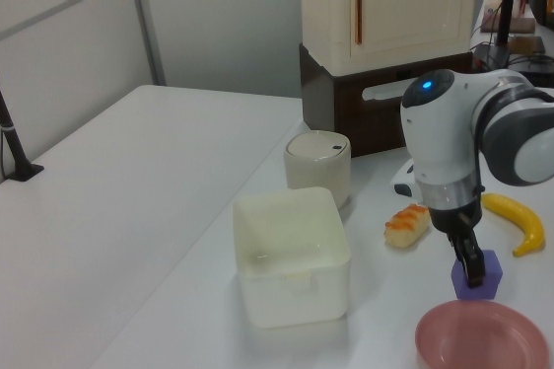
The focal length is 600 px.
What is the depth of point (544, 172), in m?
0.701
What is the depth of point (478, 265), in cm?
88.0
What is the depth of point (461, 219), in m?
0.855
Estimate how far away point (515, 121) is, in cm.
69.3
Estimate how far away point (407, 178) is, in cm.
86.6
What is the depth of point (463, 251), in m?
0.898
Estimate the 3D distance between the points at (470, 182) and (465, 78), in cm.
14.1
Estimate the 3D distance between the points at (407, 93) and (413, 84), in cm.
1.5
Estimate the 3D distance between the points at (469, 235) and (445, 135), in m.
0.184
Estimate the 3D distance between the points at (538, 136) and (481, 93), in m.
0.111
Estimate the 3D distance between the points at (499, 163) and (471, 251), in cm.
19.6
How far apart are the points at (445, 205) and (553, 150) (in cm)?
18.0
